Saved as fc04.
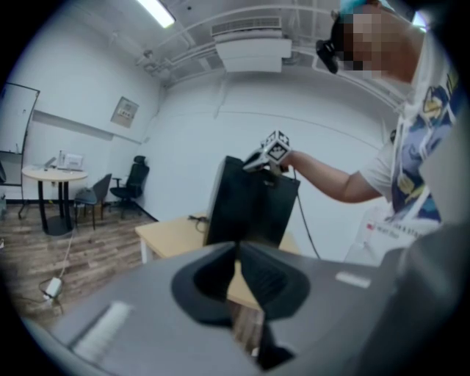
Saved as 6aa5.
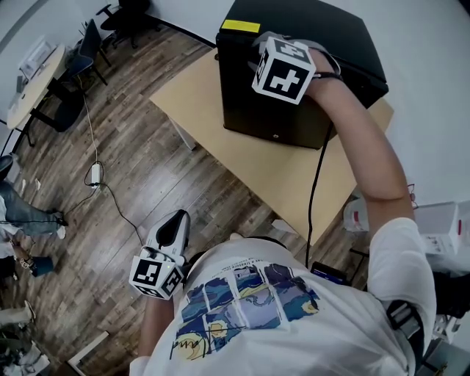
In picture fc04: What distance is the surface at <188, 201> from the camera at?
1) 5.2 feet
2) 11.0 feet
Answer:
1
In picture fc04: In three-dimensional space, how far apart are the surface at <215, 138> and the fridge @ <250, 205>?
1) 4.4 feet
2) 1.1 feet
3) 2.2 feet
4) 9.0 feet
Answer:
1
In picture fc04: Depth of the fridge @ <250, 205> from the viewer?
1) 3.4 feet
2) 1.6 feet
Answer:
2
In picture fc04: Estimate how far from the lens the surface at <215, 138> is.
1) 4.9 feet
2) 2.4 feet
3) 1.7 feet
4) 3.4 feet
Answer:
1
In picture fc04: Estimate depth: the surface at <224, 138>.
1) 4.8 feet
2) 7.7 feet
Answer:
1
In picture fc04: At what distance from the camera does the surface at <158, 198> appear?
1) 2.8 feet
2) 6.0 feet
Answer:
2
